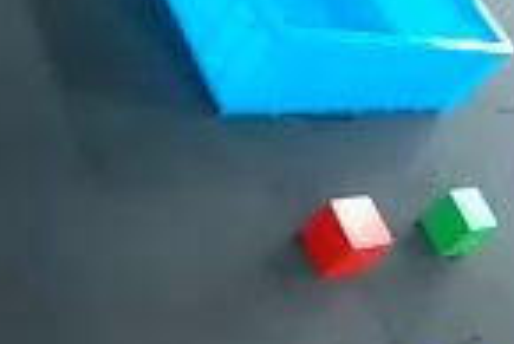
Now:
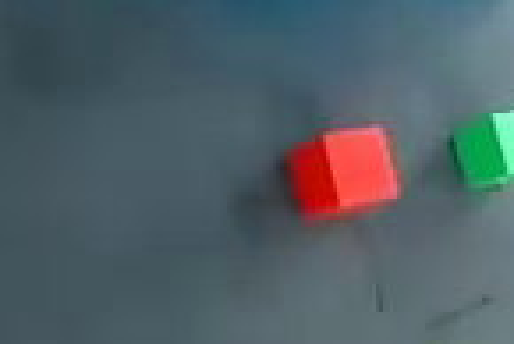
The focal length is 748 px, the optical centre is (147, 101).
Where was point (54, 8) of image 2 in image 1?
[105, 124]
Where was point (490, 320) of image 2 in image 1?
out of view
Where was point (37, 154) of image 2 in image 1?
[110, 227]
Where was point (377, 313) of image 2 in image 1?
out of view
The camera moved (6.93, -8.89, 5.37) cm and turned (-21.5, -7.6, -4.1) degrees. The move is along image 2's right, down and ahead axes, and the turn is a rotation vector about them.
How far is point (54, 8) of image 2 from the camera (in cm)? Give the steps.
Same point in image 1: (105, 124)
Lens distortion: small
With the camera's turn undone = (105, 124) rotated by (21.5, 7.6, 4.1) degrees = (215, -167)
Parallax in y = -167 - 8 = -175 px
Pixels from centre = -167 - 101 = -268 px
Depth = (focal length * move down - pixels from centre * move ahead) / parallax = (748 * (-8.89) - (-268) * 5.37) / (-175) = (-6649.72 - (-1439.16)) / (-175) = -5210.56 / (-175) = 29.8 cm
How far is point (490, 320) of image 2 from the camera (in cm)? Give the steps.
Same point in image 1: out of view, so can't triangulate
Estimated depth ≈ 31.9 cm
